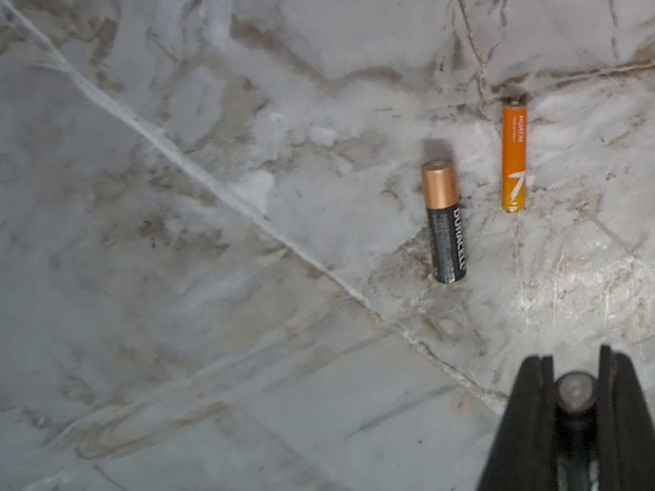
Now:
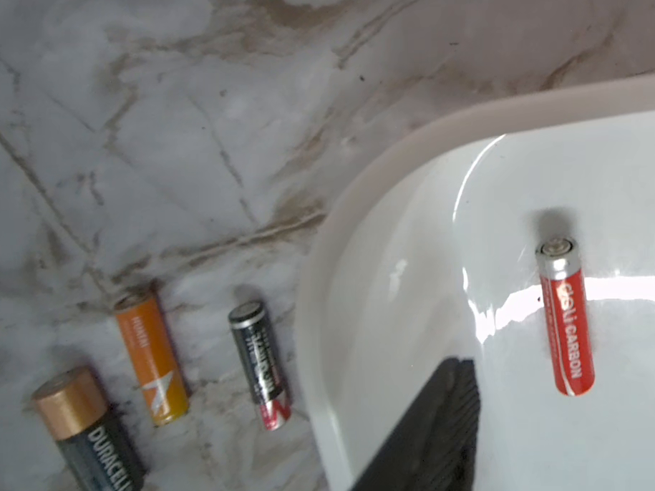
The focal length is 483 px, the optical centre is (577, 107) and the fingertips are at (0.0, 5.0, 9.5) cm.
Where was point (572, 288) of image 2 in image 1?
out of view
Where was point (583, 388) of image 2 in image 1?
out of view
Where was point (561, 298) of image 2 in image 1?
out of view
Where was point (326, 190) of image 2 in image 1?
out of view
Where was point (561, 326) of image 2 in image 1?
out of view
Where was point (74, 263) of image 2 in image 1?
[467, 70]
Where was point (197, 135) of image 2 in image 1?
out of view
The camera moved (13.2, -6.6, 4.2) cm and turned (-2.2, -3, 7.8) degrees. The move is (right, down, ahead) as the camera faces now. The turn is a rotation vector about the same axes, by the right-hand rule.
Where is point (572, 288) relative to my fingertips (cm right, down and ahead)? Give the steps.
Match in image 1: out of view, so can't triangulate
Estimated depth ≈ 15.3 cm
Right of the camera ≈ -0.2 cm
Down from the camera ≈ 5.3 cm
Offset = (right, down, depth) - fingertips = (-0.2, 5.3, 15.3) - (0.0, 5.0, 9.5) = (-0.2, 0.3, 5.8) cm
Would the fingertips close on that exact spot? no
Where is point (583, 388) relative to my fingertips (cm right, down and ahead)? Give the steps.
Match in image 1: out of view, so can't triangulate
Estimated depth ≈ 16.1 cm
Right of the camera ≈ 0.2 cm
Down from the camera ≈ 8.7 cm
Offset = (right, down, depth) - fingertips = (0.2, 8.7, 16.1) - (0.0, 5.0, 9.5) = (0.2, 3.7, 6.6) cm
Would the fingertips close on that exact spot? no
